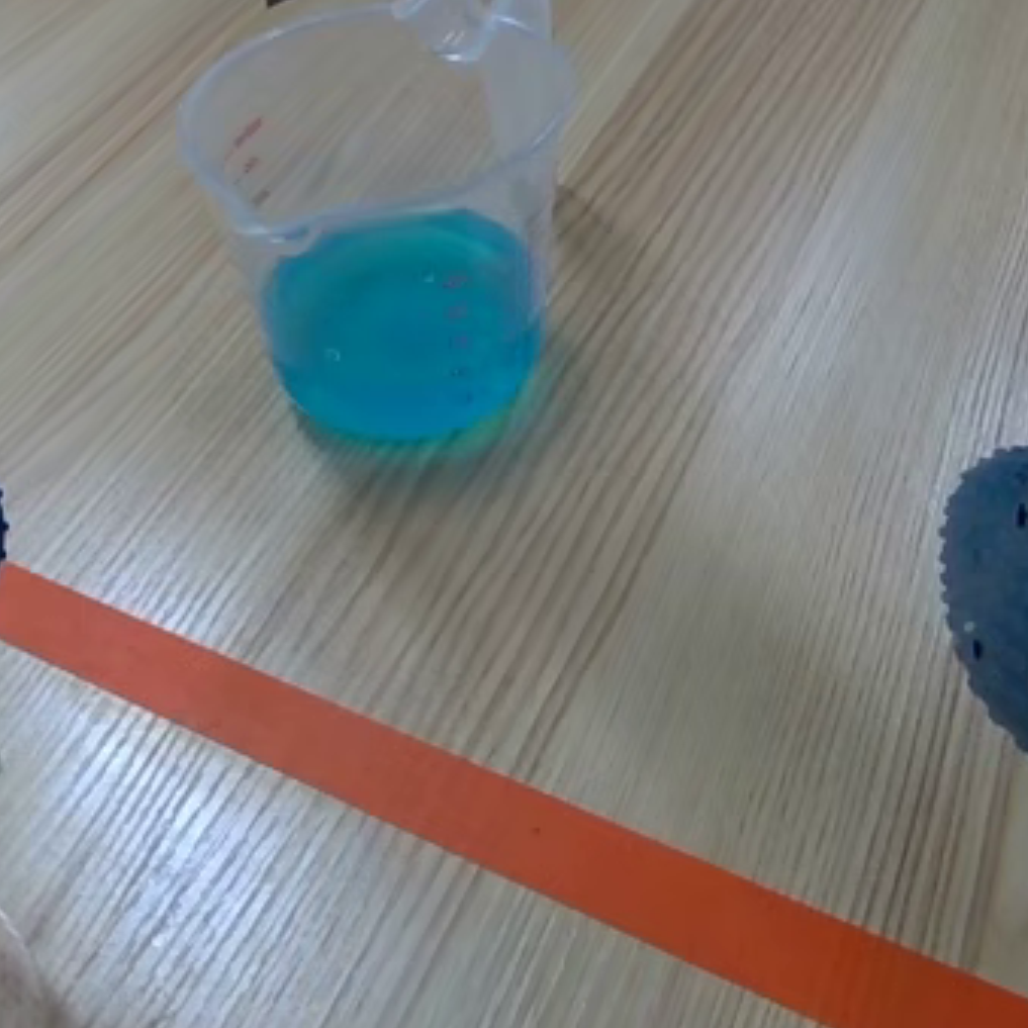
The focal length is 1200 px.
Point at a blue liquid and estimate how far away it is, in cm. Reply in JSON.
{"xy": [401, 322], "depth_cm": 28.5}
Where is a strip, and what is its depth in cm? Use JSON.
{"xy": [932, 1017], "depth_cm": 20.9}
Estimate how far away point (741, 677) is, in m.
0.261
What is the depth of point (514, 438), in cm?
31.7
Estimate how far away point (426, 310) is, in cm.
28.4
